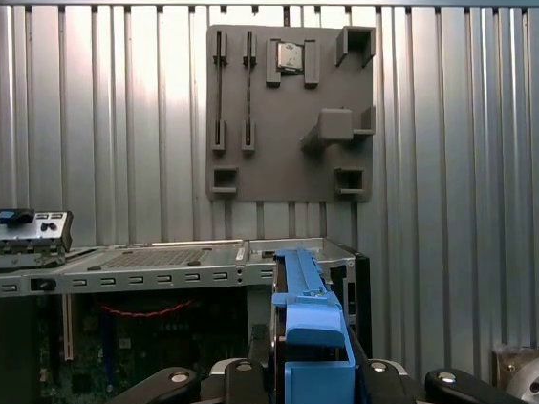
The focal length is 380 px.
is the grey fixture plate seen at (269, 169) thinner than 9.3 cm across Answer: No
